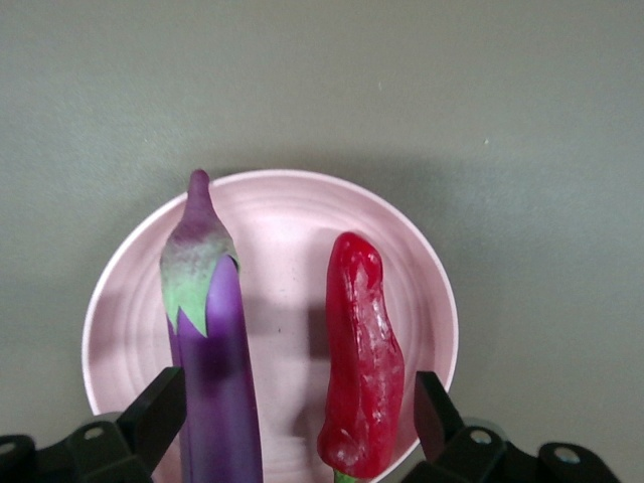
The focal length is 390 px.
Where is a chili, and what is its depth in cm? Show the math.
Location: (362, 372)
Edges: (330, 356), (403, 361)
Span in the image = sqrt((403 - 330)**2 + (361 - 356)**2) = 73 px
Physical span ~ 3.9 cm
Distance from the camera = focal length * physical span / span in the image = 390 * 3.9 / 73 = 20.8 cm
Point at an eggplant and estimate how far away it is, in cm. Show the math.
Location: (216, 382)
Edges: (169, 333), (245, 324)
Span in the image = sqrt((245 - 169)**2 + (333 - 324)**2) = 77 px
Physical span ~ 3.3 cm
Distance from the camera = focal length * physical span / span in the image = 390 * 3.3 / 77 = 16.7 cm
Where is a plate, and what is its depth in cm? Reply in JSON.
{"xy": [281, 231], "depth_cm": 21.3}
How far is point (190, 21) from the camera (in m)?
0.196
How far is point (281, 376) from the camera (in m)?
0.231
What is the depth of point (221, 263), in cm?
17.0
